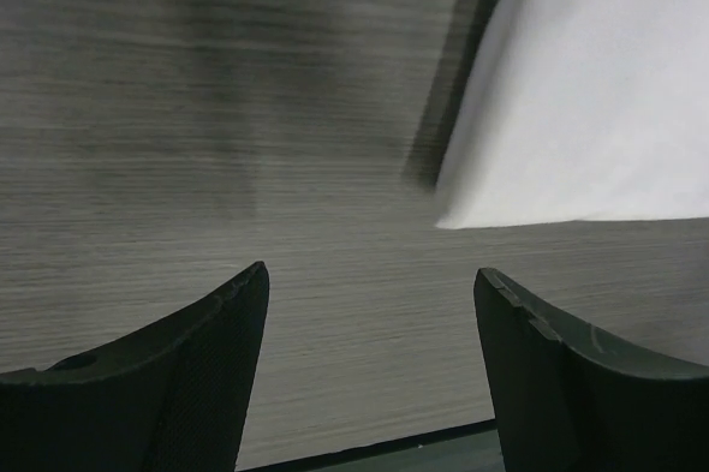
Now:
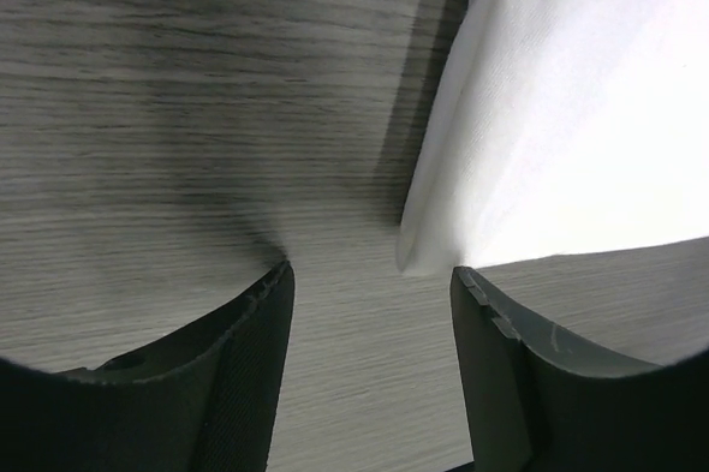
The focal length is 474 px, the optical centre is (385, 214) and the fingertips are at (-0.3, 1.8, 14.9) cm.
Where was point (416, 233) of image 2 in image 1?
[449, 192]
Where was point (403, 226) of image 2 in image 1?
[438, 186]
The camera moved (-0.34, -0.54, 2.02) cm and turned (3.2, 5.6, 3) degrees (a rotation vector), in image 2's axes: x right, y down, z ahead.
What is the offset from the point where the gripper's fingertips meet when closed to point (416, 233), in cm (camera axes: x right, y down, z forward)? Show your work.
Same point in image 1: (449, 192)
Lens distortion: small
With the camera's turn undone = (449, 192) rotated by (-3.2, -5.6, -3) degrees = (402, 216)
Disparity in y = 216 − 233 = -17 px
Pixels from centre = 216 − 214 = 2 px
Depth = (focal length × move down − pixels from centre × move ahead) ÷ disparity = (474 × (-0.54) − 2 × 2.02) ÷ (-17) = (-255.96 − 4.04) ÷ (-17) = -260 ÷ (-17) = 15.3 cm
Right of the camera = (x − centre x) × depth ÷ focal length = (416 − 385) × 15.3 ÷ 474 = 1.0 cm
Down from the camera = (y − centre y) × depth ÷ focal length = (233 − 214) × 15.3 ÷ 474 = 0.6 cm
From the fingertips = (right, down, depth) − fingertips = (1.0, 0.6, 15.3) − (-0.3, 1.8, 14.9) = (1.3, -1.2, 0.4) cm
If I closed now, would that point be between the fingertips? maybe
